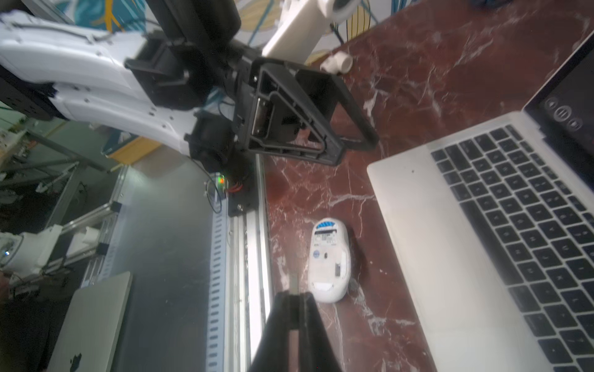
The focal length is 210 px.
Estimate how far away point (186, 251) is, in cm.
46.1
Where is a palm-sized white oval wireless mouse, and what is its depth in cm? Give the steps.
Position in the image: (329, 272)
Edge pixels: (308, 259), (350, 261)
Apparent span = sqrt((350 - 308)^2 + (261 - 259)^2) = 42 px
Actual span ≈ 6.2 cm
Distance = focal length * actual span / apparent span = 210 * 6.2 / 42 = 31.0 cm
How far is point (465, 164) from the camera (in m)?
0.290
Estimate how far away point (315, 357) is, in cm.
6.1
